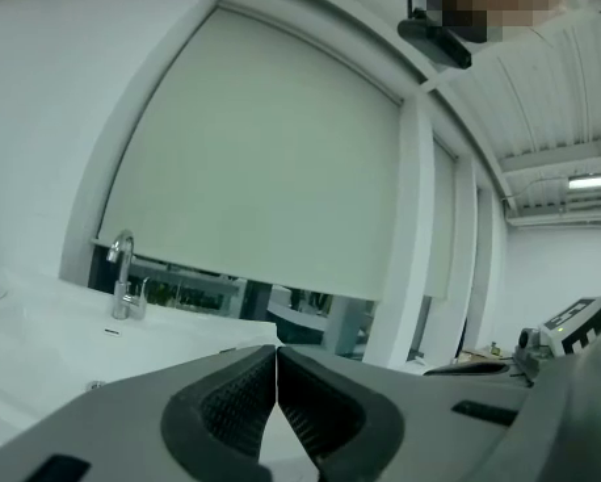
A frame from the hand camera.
Prompt: What is the distance between the camera and the spot at pixel (219,250)? No need to be exact. Spell it out.
Response: Seventy-nine centimetres.

Prompt: What's the camera's distance to the faucet at (125,273)? No need to be exact. Spell it out.
Response: Forty-two centimetres.

Prompt: how about the spot at pixel (284,198), is it farther than 200 centimetres from the camera
Response: No.

Prompt: For the spot at pixel (420,171) and the spot at pixel (206,184), which is farther from the camera?
Response: The spot at pixel (420,171).

Prompt: Between the spot at pixel (131,107) and the spot at pixel (331,263), which is at greater depth?
Response: The spot at pixel (331,263).

Prompt: Where along the depth axis is the spot at pixel (365,112), counting from the camera? No need to be exact. Spell it out.
Response: One hundred twenty-three centimetres.

